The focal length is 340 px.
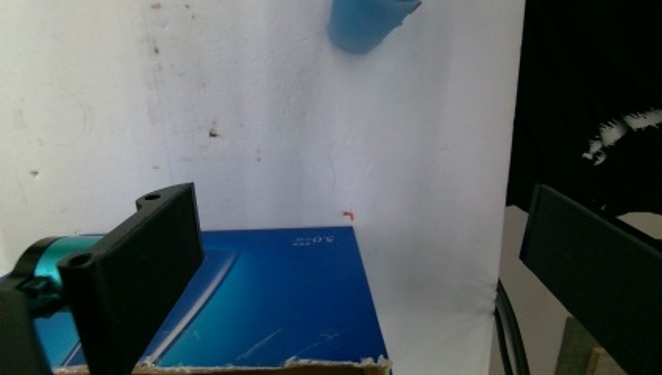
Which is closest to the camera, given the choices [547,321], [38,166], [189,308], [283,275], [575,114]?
[189,308]

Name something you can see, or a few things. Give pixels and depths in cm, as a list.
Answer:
- blue box wall [274,305]: 19.1 cm

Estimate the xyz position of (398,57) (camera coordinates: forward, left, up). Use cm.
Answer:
(27.4, -5.5, 10.6)

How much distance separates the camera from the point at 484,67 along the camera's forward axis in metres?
0.28

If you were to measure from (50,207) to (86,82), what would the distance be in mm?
115

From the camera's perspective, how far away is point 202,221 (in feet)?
0.99

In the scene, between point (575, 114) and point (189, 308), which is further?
point (575, 114)

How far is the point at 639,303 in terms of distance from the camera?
6.6 centimetres

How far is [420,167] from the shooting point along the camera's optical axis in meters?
0.30

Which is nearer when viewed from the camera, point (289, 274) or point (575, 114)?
point (289, 274)

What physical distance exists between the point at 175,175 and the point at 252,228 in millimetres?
80

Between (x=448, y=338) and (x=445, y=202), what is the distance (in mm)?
149

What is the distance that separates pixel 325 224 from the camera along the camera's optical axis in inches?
12.12

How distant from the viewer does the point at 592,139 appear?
35.3cm

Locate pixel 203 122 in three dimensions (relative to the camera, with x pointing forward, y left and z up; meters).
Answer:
(0.280, 0.105, 0.054)

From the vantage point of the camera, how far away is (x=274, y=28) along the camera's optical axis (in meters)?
0.26

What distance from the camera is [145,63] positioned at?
26.6 centimetres

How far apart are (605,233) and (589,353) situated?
4.949 feet
